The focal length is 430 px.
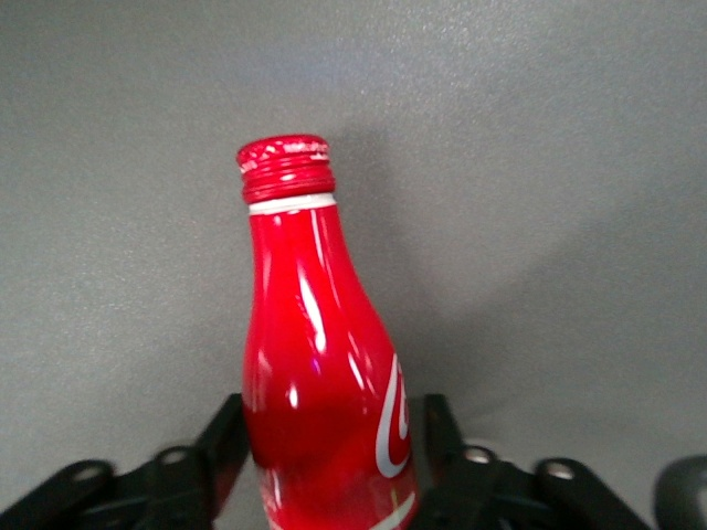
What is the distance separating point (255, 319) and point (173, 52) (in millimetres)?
104

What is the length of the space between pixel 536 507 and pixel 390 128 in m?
0.12

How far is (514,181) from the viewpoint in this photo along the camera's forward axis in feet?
0.50

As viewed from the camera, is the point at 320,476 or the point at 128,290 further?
the point at 128,290

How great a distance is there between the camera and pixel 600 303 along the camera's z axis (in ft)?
0.51

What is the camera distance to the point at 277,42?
0.496 feet

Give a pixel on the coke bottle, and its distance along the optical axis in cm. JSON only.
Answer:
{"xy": [322, 377], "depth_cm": 11.6}

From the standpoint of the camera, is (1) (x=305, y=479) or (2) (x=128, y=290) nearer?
(1) (x=305, y=479)

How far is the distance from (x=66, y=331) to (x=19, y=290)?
24 millimetres

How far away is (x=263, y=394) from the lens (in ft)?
0.40

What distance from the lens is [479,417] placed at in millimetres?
164

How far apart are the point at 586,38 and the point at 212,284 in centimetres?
16.1

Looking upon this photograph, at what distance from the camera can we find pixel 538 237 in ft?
0.51

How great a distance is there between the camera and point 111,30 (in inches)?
5.98

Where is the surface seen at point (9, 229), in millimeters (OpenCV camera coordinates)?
(-134, -14, 161)

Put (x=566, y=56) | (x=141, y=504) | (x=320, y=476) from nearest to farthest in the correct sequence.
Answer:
(x=141, y=504), (x=320, y=476), (x=566, y=56)

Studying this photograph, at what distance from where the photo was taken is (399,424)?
0.416 ft

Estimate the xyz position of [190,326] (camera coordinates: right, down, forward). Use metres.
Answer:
(-0.065, 0.024, 0.165)
